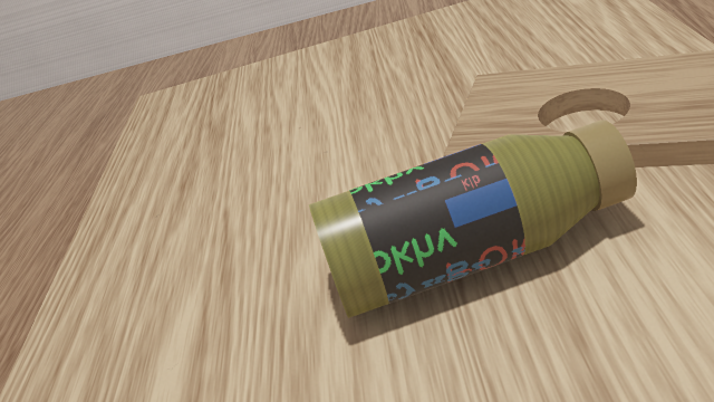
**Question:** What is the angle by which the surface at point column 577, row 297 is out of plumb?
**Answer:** 90°

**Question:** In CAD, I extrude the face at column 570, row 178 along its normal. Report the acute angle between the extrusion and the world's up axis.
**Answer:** 60°

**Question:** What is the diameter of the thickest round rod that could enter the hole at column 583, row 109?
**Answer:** 3.9 cm

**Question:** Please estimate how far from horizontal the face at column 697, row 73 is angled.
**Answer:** 0°

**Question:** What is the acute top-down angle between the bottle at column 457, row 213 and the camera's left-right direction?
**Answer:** 12°

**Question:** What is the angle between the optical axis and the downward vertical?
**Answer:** 58°

